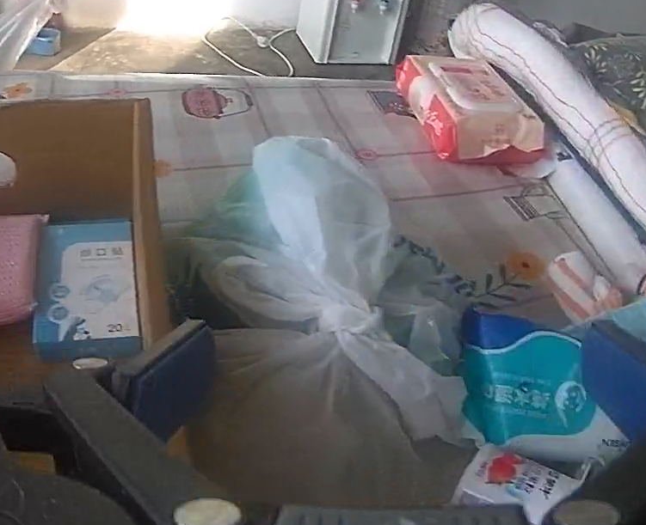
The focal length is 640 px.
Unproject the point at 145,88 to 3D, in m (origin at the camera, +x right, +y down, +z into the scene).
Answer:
(-0.200, -0.187, 0.676)

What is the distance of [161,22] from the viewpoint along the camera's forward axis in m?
1.923

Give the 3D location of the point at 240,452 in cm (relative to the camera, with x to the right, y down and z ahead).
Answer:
(-4.4, 9.9, 32.2)

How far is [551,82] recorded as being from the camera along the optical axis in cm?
65.2

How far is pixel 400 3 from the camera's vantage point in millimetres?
1817

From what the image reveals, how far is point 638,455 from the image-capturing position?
7.0 cm

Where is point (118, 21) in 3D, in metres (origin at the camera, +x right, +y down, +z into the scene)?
(-0.675, -0.748, 1.888)

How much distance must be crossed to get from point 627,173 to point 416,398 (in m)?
0.361

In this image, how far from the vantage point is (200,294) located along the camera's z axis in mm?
363

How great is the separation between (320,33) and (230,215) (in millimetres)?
1579

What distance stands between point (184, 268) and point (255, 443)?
0.398 ft

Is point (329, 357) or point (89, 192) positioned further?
point (89, 192)

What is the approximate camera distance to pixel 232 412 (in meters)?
0.322

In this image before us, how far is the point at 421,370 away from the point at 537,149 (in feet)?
1.239

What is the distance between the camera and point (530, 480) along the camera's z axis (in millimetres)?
324

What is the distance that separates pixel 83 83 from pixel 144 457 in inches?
26.93

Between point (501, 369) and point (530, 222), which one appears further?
point (530, 222)

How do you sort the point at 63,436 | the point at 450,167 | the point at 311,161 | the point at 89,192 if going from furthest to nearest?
1. the point at 450,167
2. the point at 89,192
3. the point at 311,161
4. the point at 63,436

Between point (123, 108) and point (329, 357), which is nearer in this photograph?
point (329, 357)

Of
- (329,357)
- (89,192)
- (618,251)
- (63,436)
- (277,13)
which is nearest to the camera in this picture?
(63,436)

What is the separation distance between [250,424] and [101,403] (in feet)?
0.786

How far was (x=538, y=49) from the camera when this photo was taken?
2.233 ft

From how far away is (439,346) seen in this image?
0.364 metres
